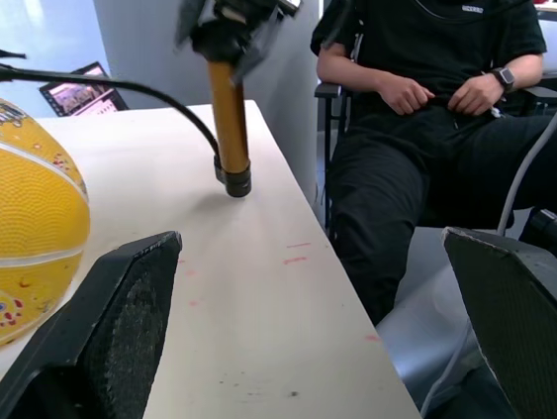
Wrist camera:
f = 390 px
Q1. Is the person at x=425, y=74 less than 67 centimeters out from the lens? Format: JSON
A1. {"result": false}

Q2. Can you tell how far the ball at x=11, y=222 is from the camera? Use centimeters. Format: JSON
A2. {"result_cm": 20.6}

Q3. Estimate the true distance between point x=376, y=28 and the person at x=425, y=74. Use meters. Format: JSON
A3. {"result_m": 0.175}

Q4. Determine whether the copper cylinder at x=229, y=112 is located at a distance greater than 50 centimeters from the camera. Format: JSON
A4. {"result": false}

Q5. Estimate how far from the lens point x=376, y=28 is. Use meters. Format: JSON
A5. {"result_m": 0.979}

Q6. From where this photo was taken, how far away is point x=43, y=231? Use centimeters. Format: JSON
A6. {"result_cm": 22.3}

